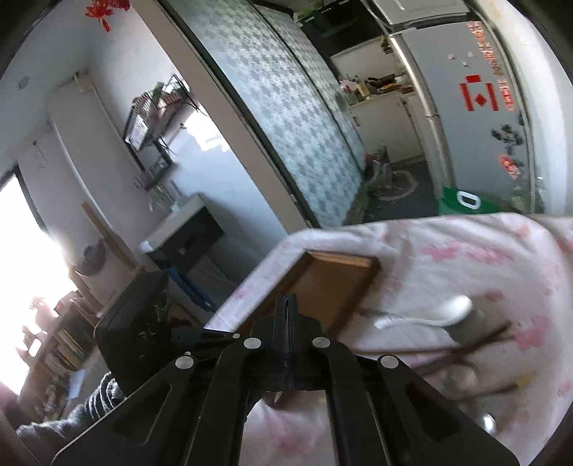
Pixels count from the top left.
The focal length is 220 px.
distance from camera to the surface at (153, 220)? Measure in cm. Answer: 117.5 centimeters.
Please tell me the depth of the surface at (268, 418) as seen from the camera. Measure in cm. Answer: Its depth is about 22.6 centimeters.
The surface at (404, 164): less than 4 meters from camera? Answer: Yes
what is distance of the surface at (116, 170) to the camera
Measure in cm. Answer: I'd say 100.5 centimeters.
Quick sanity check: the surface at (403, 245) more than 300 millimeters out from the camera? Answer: Yes
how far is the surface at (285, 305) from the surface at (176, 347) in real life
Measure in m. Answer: Best guess: 0.124 meters.
